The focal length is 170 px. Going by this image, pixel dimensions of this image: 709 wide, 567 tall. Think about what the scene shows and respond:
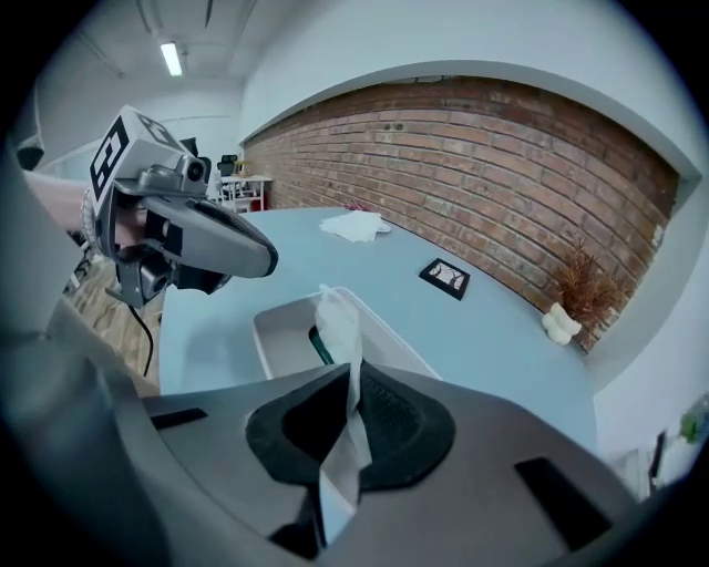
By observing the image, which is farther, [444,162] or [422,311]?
[444,162]

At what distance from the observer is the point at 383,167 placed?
710 mm

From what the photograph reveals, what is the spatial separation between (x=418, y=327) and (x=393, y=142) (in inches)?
31.74

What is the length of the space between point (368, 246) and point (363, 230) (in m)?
0.087

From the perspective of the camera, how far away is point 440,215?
0.597 metres

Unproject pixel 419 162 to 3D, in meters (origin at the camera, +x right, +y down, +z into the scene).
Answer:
(0.260, -0.501, 0.583)

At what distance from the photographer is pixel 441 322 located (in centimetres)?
28.2

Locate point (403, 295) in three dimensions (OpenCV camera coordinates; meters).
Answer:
(0.095, 0.025, 0.327)

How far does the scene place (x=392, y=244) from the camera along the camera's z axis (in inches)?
21.29

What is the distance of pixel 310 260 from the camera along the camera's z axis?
0.371 meters

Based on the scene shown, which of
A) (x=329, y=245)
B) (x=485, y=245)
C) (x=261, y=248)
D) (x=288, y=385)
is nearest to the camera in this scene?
(x=288, y=385)

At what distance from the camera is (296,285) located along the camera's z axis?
0.297 metres

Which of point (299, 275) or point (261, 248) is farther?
point (299, 275)

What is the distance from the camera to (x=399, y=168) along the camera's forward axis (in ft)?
2.156

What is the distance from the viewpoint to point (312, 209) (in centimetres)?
72.4

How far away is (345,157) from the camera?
0.863m

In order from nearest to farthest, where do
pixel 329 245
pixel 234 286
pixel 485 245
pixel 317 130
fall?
pixel 234 286 → pixel 329 245 → pixel 485 245 → pixel 317 130

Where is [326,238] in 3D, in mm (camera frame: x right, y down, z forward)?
(-90, -130, 481)

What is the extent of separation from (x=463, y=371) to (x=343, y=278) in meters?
0.267

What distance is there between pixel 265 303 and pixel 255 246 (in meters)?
0.171

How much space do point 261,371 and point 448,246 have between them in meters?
0.695

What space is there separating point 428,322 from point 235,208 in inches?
93.19

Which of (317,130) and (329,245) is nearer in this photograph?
(329,245)
